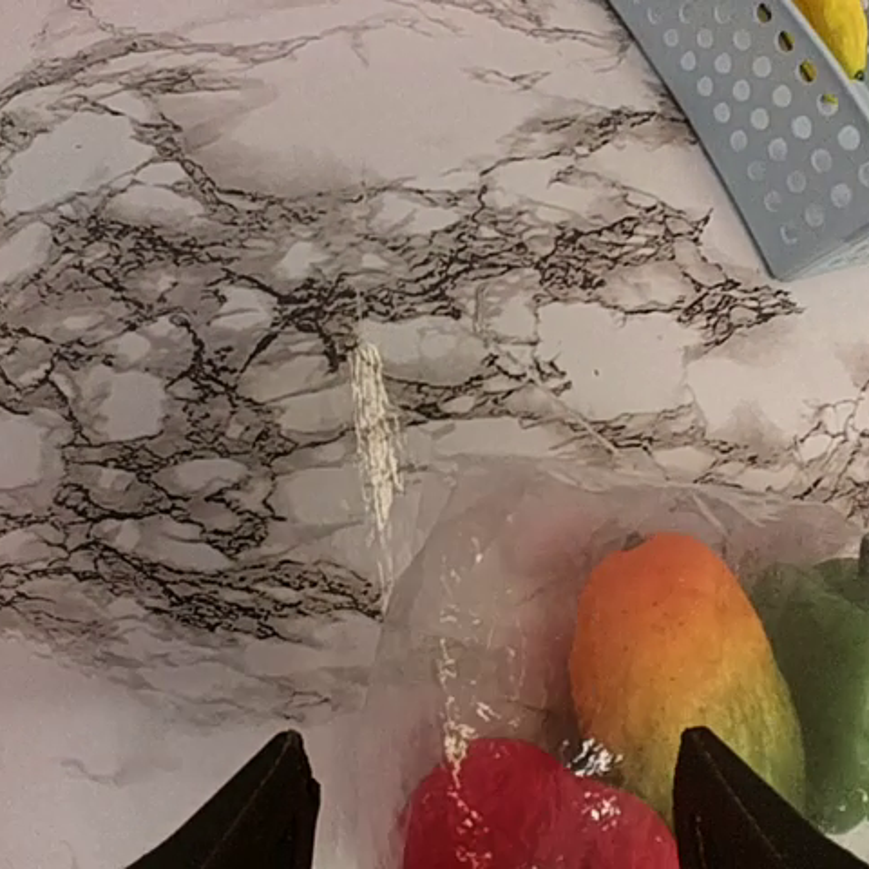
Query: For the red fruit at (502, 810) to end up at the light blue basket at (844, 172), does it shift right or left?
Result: right
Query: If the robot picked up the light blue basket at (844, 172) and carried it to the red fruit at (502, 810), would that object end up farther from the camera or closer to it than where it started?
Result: closer
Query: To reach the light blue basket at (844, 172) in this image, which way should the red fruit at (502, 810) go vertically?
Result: up
